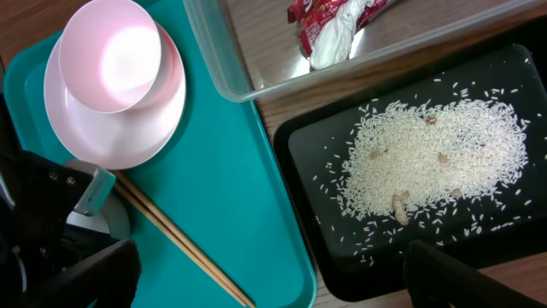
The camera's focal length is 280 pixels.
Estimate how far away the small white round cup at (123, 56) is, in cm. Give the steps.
Actual size ≈ 12.1 cm
Opposite edges: (59, 56), (171, 56)
Apparent size = 171 - 59 = 112 px
Depth = focal length * actual size / apparent size = 280 * 12.1 / 112 = 30.2 cm
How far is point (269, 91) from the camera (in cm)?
21.4
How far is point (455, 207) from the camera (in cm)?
28.0
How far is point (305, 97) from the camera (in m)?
0.30
